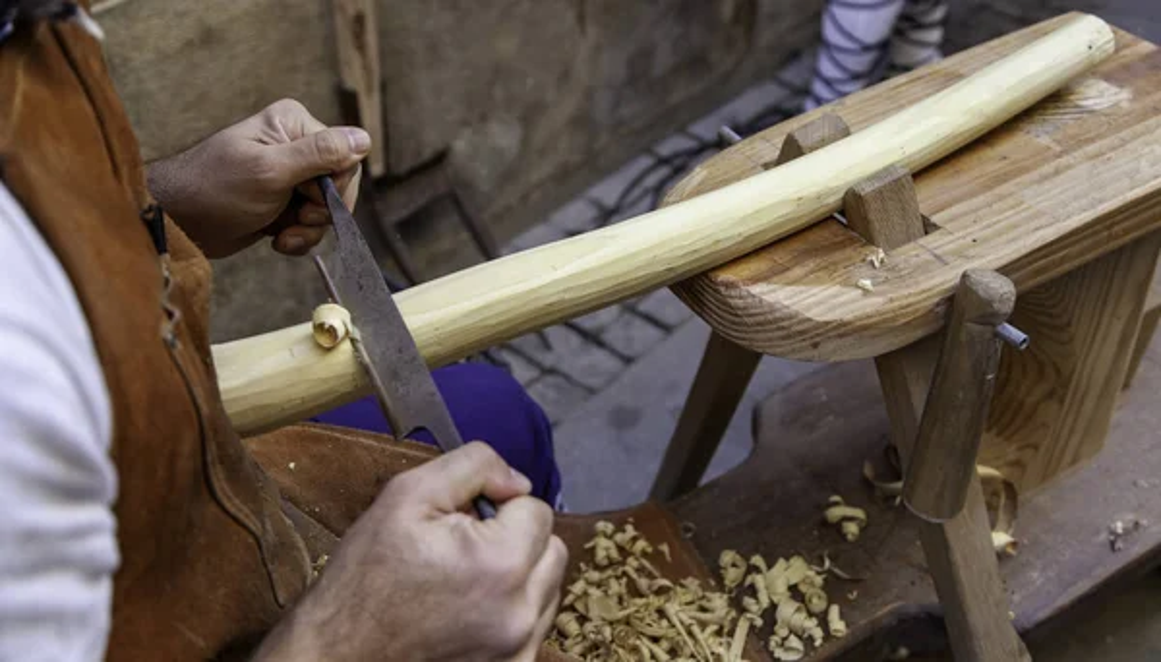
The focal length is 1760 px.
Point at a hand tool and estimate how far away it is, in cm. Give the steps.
Pixel: (384, 339)
Edges: (318, 180), (480, 517)
Apparent size = sqrt((480 - 318)^2 + (517 - 180)^2) = 374 px
Real size ≈ 25.6 cm
Depth = focal length * real size / apparent size = 1760 * 25.6 / 374 = 120.5 cm
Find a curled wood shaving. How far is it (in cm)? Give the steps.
Pixel: (1001, 508)
Edges: (989, 467), (1011, 554)
Apparent size = sqrt((1011 - 989)^2 + (554 - 467)^2) = 90 px
Real size ≈ 8.5 cm
Depth = focal length * real size / apparent size = 1760 * 8.5 / 90 = 166.2 cm
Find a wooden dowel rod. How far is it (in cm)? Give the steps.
Pixel: (649, 240)
Edges: (231, 411), (1113, 47)
Apparent size = sqrt((1113 - 231)^2 + (411 - 47)^2) = 954 px
Real size ≈ 70.4 cm
Depth = focal length * real size / apparent size = 1760 * 70.4 / 954 = 129.9 cm
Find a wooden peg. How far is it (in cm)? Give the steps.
Pixel: (958, 397)
Edges: (927, 519), (991, 271)
Apparent size = sqrt((991 - 927)^2 + (519 - 271)^2) = 256 px
Real size ≈ 19.8 cm
Depth = focal length * real size / apparent size = 1760 * 19.8 / 256 = 136.1 cm
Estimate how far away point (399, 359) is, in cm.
119.9
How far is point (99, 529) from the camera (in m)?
0.96
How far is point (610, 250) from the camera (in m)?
1.29
